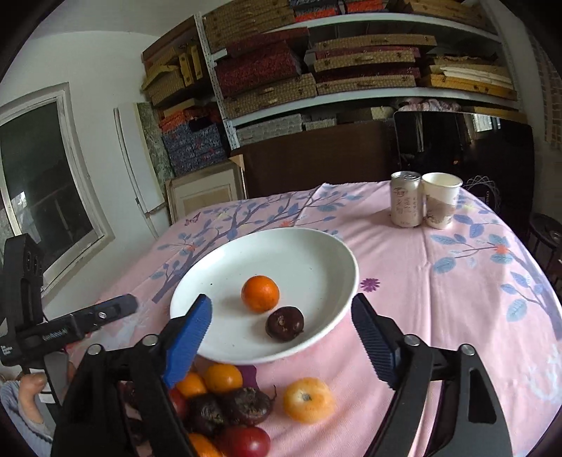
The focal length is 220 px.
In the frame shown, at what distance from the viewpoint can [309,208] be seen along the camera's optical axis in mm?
495

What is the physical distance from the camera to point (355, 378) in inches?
6.39

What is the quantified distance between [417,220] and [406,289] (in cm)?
16.0

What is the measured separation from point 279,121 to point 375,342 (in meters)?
1.233

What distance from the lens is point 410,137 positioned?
31.43 inches

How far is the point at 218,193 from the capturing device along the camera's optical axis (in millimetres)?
1273

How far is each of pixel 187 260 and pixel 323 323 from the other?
0.343 meters

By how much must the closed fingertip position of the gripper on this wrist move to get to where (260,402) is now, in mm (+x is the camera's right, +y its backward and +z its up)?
(-20, -18, -103)

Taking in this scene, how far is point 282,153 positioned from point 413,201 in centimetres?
93.7

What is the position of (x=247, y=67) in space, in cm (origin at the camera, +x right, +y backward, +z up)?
(-18.1, -83.8, 87.9)

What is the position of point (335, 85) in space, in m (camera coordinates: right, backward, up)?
(0.269, -0.864, 0.773)

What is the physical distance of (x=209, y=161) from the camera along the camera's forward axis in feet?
4.448

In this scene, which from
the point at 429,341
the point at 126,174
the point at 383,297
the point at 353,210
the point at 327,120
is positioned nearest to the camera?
the point at 429,341

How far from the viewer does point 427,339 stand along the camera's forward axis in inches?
6.53

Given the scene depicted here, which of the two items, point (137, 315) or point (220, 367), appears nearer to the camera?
point (220, 367)

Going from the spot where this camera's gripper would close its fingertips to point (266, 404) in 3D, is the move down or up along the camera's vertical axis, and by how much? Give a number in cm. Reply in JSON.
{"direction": "down", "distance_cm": 10.5}

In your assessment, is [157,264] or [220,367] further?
[157,264]

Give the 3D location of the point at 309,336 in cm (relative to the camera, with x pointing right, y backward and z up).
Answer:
(2.7, -19.7, -9.5)

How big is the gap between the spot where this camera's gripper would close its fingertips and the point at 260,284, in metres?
0.121

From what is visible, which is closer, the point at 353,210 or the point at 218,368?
the point at 218,368

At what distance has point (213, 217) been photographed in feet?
2.006

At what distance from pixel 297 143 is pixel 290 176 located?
18.6 centimetres

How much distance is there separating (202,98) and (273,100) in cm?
80.8

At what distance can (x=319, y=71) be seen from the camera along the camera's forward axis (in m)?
0.838

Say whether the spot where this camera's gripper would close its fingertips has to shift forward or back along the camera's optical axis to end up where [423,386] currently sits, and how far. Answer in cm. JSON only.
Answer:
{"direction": "back", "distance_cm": 8.3}

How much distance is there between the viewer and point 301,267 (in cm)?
31.8

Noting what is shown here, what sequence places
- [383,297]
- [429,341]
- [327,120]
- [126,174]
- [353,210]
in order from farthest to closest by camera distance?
[126,174]
[327,120]
[353,210]
[383,297]
[429,341]
